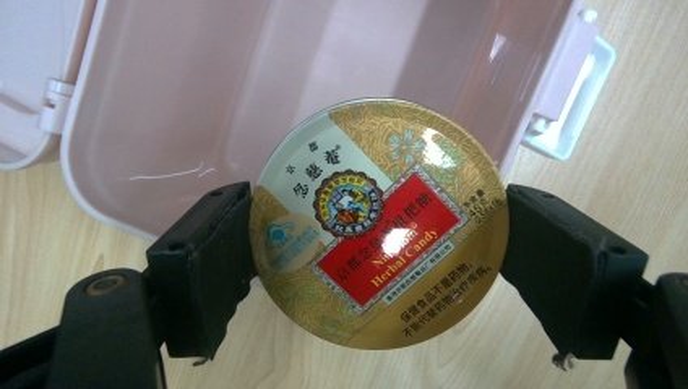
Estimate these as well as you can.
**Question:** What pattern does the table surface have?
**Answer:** light wood grain

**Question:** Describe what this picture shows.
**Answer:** A gripper with black fingers holds a round gold candy tin above an open pale pink plastic box on a wooden table.

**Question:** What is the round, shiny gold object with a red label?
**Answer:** It is a tin of herbal candy.

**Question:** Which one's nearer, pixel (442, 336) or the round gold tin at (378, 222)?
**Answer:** the round gold tin at (378, 222)

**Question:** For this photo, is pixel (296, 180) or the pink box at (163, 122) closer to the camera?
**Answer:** pixel (296, 180)

